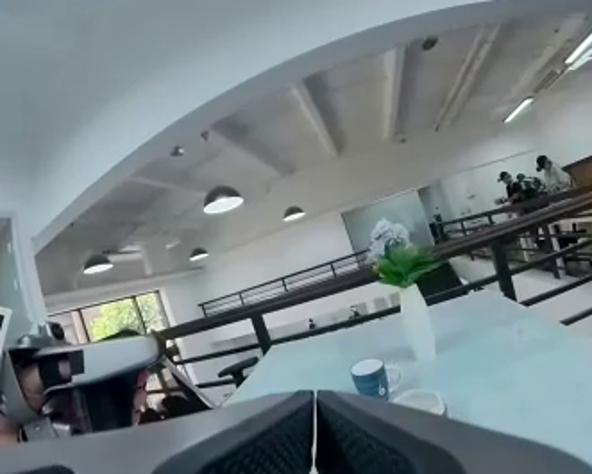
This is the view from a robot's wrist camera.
Query: What margin of depth does the spot at pixel [372, 197] have over the spot at pixel [93, 215]? I need it in m. A rough figure will do. Leave out the unit.
Result: 1.9
Query: In this picture, how far from the camera is the spot at pixel [281, 390]? I need it in m. A rough figure will do. Leave out the unit.
Result: 0.8
Query: Find the distance between the spot at pixel [84, 410] and the camera. I need it in m. A rough figure will do. Leave out the unit.
Result: 0.2
Query: Tell me the distance from the viewpoint to the spot at pixel [145, 360]. I need it in m. A rough figure will do. Leave out the unit.
Result: 0.2
Query: I want to know how far the spot at pixel [344, 133] is from the camera. I need it in m. A rough figure will do. Leave out the unit.
Result: 5.4
Query: What's the range from the camera to the spot at pixel [115, 154]? I need it in m. A rough figure will do. Leave out the unit.
Result: 1.7
Query: What's the spatial distance between the spot at pixel [344, 133] and the spot at pixel [84, 410]? I need it in m. A rough figure will do. Leave out the unit.
Result: 5.8
